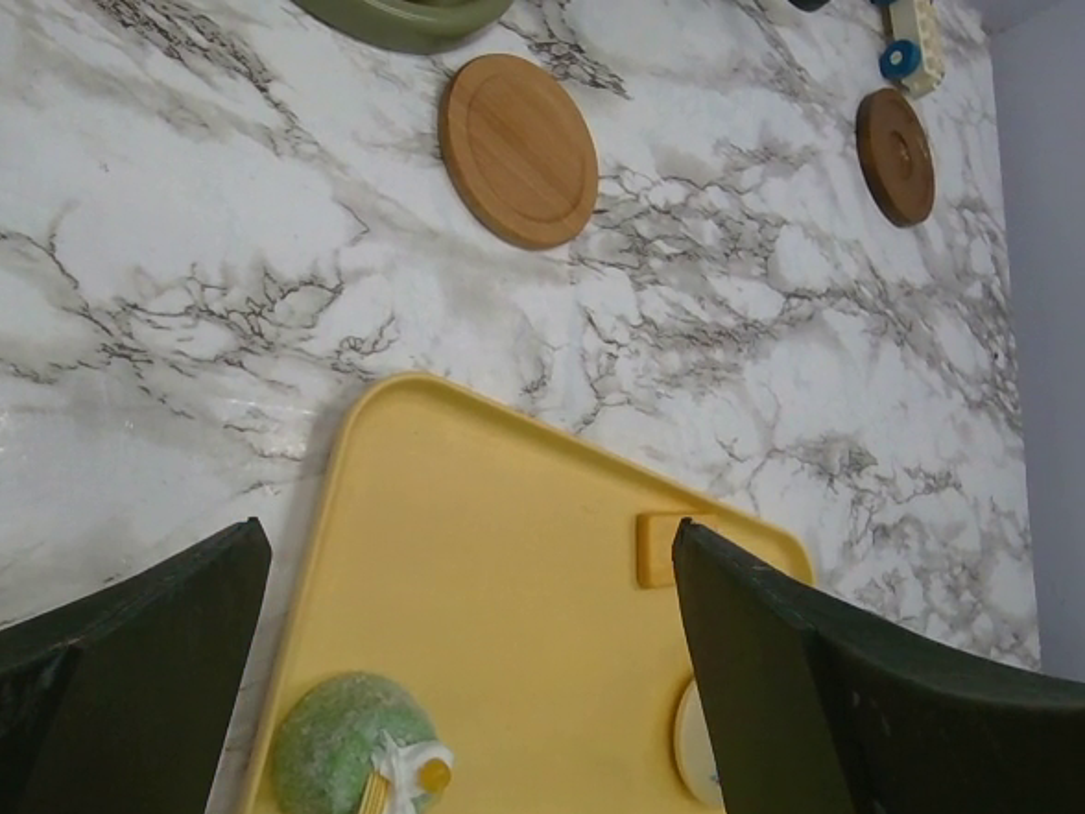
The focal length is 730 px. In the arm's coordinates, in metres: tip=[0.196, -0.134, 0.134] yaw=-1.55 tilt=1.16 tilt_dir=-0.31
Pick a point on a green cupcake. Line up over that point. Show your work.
Green cupcake: at (347, 757)
Going straight down, the gripper lands at: (265, 555)
Gap right in the picture: about 0.020 m
Gap up in the picture: about -0.062 m
Picture right, in the arm's axes = (cos(yaw), sin(yaw)) = (cos(-1.55), sin(-1.55)) = (0.021, -1.000)
Picture up, in the arm's axes = (-sin(yaw), cos(yaw)) = (1.000, 0.021)
Move = gap right * picture right + gap up * picture up = 0.020 * (0.021, -1.000) + (-0.062) * (1.000, 0.021) = (-0.062, -0.021) m
New position = tip + move = (0.196, -0.134) + (-0.062, -0.021) = (0.134, -0.155) m
Length of the move = sqrt((-0.062)^2 + (-0.021)^2) = 0.065 m
Lined up to begin with (within 0.02 m)? 0.065 >= 0.02, so no
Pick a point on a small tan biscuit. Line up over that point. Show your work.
Small tan biscuit: at (657, 549)
Going straight down, the gripper lands at: (265, 555)
Gap right in the picture: about 0.186 m
Gap up in the picture: about 0.006 m
Picture right, in the arm's axes = (cos(yaw), sin(yaw)) = (cos(-1.55), sin(-1.55)) = (0.021, -1.000)
Picture up, in the arm's axes = (-sin(yaw), cos(yaw)) = (1.000, 0.021)
Move = gap right * picture right + gap up * picture up = 0.186 * (0.021, -1.000) + 0.006 * (1.000, 0.021) = (0.010, -0.186) m
New position = tip + move = (0.196, -0.134) + (0.010, -0.186) = (0.206, -0.320) m
Length of the move = sqrt(0.010^2 + (-0.186)^2) = 0.186 m
Lined up to begin with (within 0.02 m)? 0.186 >= 0.02, so no
